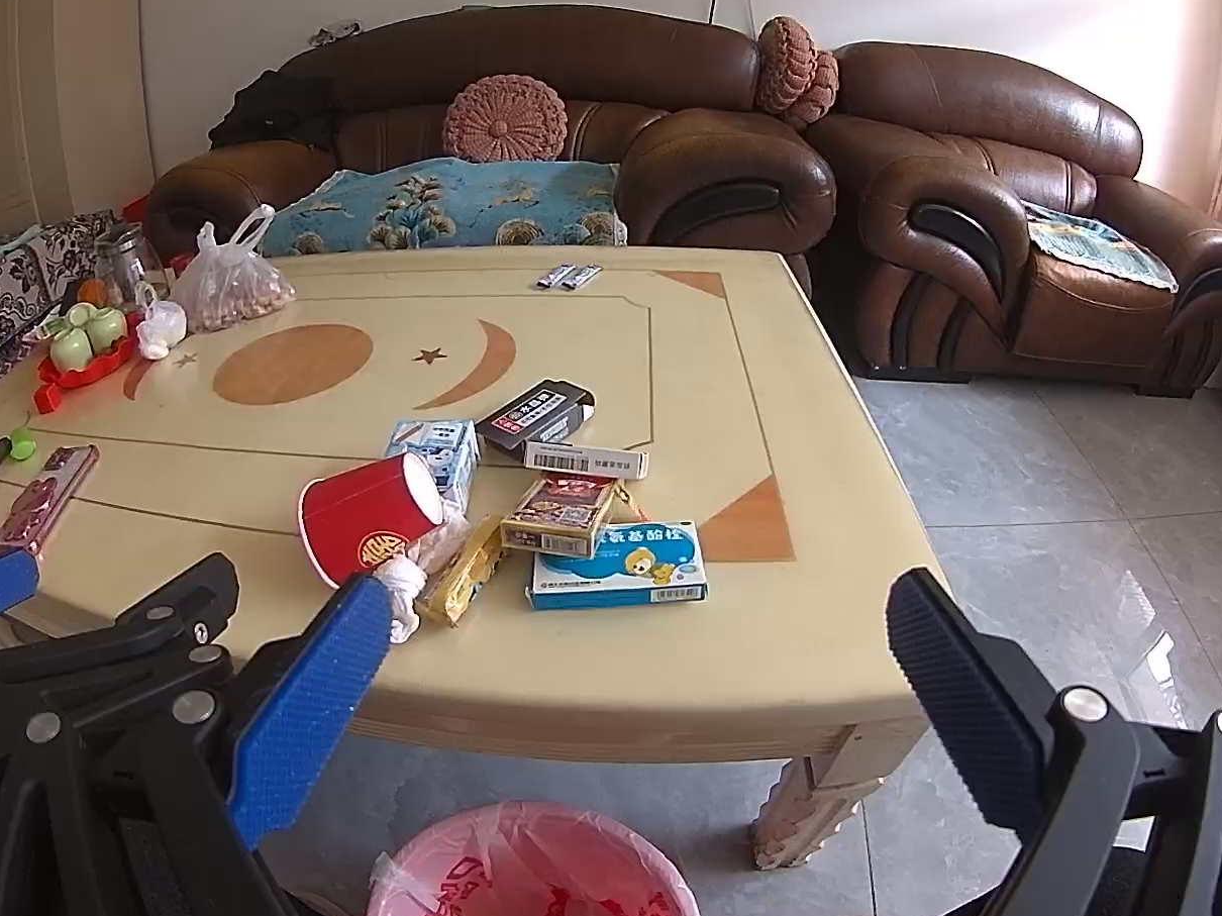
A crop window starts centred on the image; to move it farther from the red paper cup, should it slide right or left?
Right
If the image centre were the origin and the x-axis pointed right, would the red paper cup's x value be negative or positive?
Negative
